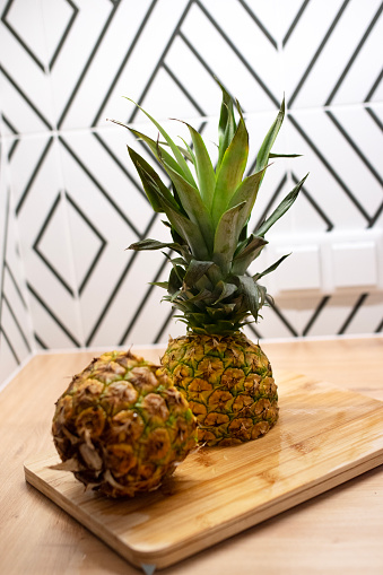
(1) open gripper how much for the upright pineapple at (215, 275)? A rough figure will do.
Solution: roughly 11 cm
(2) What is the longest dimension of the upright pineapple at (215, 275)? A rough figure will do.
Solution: Looks like 32 cm.
